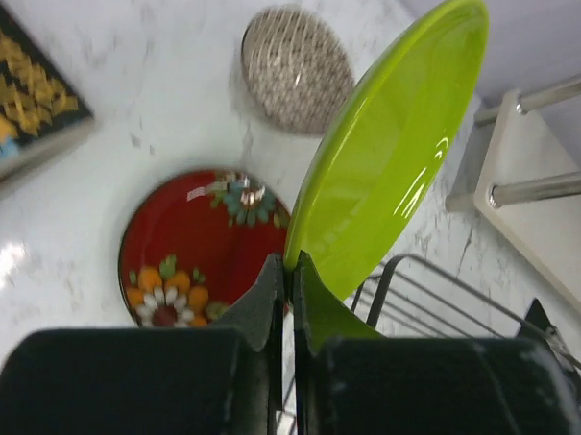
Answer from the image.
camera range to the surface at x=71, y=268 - 27.7 cm.
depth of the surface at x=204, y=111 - 34.4 cm.
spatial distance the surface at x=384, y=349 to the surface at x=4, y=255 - 30.4 cm.
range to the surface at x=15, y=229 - 26.3 cm.
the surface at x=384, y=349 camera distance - 3.3 cm.
